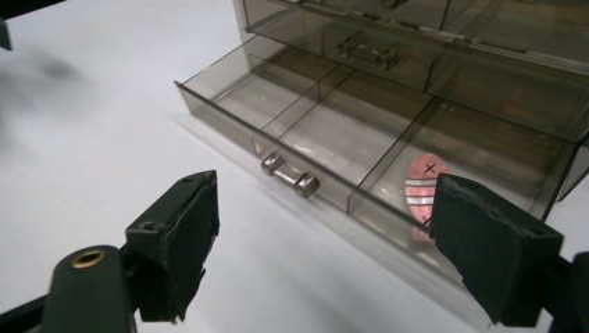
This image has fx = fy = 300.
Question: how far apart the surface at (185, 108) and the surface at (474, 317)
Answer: About 23.0 centimeters

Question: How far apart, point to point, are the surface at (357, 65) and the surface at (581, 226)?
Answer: About 14.1 centimeters

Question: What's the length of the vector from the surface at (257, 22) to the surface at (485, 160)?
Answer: About 18.0 centimeters

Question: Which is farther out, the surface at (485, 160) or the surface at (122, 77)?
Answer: The surface at (122, 77)

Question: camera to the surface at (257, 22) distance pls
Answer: About 22.4 centimeters

